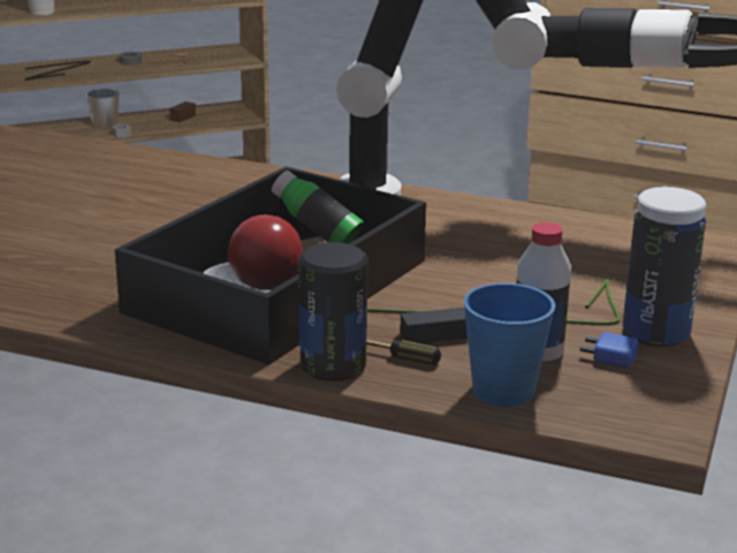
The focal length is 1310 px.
1. So how far away from us is the screwdriver at (x=411, y=351) in this picture?
[A] 2.02 m [B] 1.31 m
B
2. Estimate depth: the jar at (x=663, y=266).
[A] 1.88 m [B] 1.31 m [C] 0.63 m [D] 0.91 m
B
3. How far into the scene is the point at (x=420, y=522), counting from the camera?
[A] 4.63 m [B] 2.27 m
B
4. I'm checking: the charger at (x=612, y=349) further than 0.68 m from the camera?
[A] Yes [B] No
A
